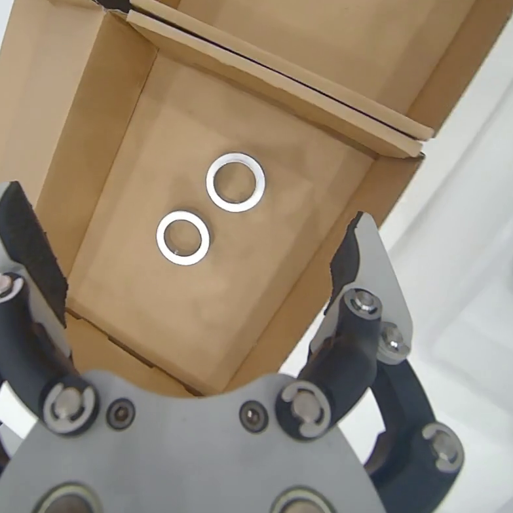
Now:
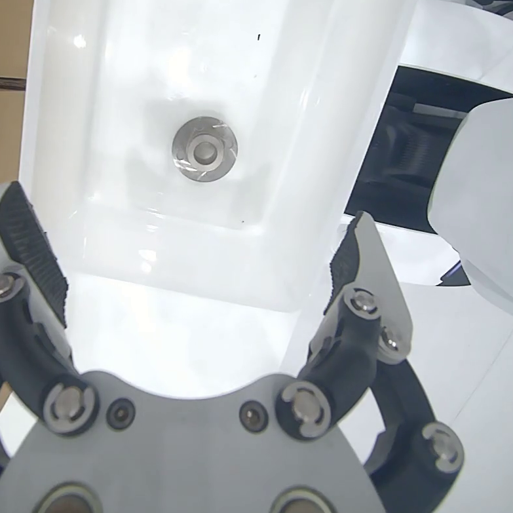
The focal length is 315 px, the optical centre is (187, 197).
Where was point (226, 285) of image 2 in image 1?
[493, 416]
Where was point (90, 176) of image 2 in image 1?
[411, 256]
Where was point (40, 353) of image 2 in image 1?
on the gripper
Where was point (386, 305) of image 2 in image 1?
on the gripper
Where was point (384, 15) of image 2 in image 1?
out of view
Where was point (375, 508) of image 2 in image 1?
on the gripper
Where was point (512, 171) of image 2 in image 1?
out of view
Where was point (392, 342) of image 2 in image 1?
on the gripper
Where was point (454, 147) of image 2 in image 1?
out of view
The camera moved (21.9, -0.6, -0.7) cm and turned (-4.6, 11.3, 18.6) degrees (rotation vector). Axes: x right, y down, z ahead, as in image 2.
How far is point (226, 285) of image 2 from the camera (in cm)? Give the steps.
Same point in image 1: (493, 416)
Lens distortion: too large to triangulate
Depth by eye ≈ 31.7 cm
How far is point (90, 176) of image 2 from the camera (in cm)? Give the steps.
Same point in image 1: (411, 256)
Lens distortion: too large to triangulate
Depth by eye ≈ 28.3 cm
